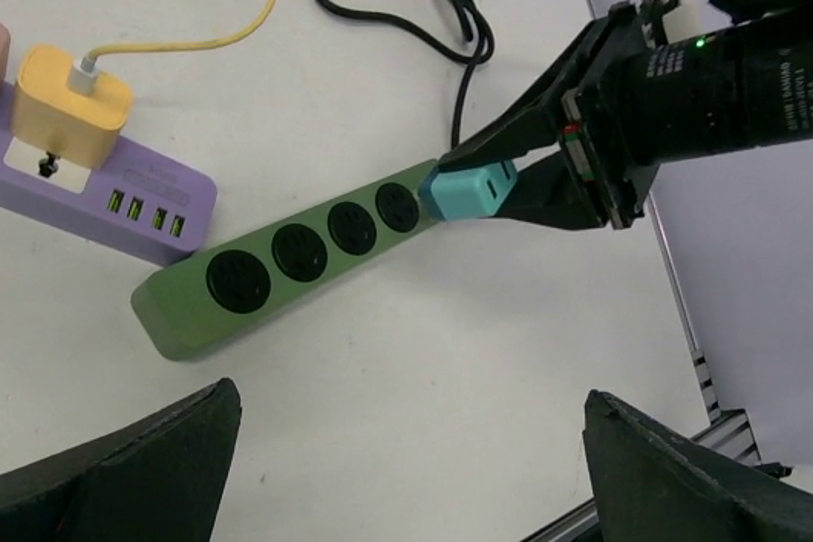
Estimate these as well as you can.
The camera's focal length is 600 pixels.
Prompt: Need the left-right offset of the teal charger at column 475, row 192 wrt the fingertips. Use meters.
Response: 0.026 m to the right.

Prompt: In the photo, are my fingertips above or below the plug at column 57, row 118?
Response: Below.

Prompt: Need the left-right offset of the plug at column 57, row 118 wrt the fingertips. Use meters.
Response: 0.162 m to the left.

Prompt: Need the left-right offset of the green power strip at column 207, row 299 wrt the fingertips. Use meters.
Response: 0.118 m to the left.

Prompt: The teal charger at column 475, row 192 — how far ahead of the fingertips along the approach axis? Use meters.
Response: Approximately 0.184 m.

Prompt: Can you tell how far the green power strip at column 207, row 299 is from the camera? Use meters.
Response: Approximately 0.322 m.

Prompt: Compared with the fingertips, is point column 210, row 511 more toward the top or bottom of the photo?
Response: Bottom.

